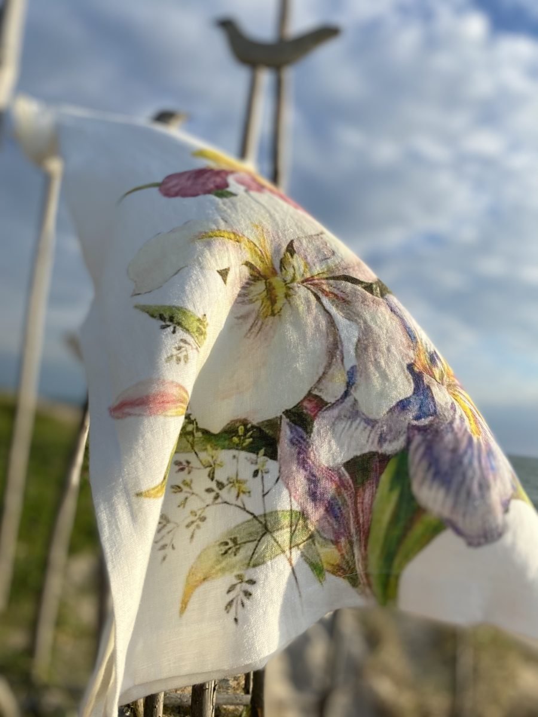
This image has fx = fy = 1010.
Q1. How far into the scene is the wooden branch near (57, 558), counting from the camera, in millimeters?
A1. 2292 mm

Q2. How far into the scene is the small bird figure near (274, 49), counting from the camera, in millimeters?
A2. 1777 mm

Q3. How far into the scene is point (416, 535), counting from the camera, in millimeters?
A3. 892 mm

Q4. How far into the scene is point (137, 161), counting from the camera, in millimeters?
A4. 1088 mm

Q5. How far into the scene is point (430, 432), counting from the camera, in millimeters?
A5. 897 mm

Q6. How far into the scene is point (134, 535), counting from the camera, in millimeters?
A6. 877 mm

